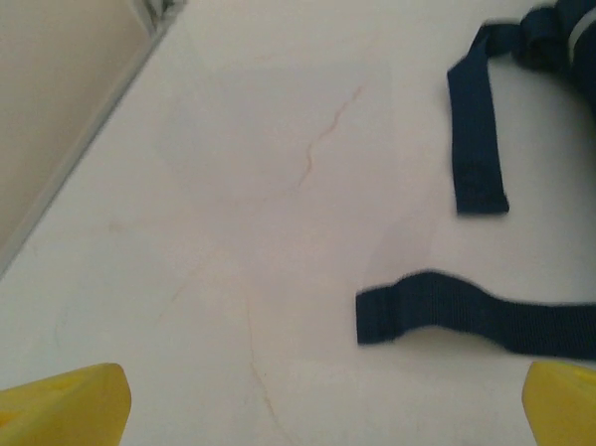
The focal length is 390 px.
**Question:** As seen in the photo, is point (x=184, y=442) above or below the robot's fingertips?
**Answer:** below

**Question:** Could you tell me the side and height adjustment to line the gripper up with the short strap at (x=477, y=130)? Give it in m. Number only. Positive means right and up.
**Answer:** +0.087, +0.031

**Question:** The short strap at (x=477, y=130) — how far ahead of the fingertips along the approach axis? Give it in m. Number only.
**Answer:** 0.157

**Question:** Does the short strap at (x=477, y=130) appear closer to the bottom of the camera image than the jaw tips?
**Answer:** no

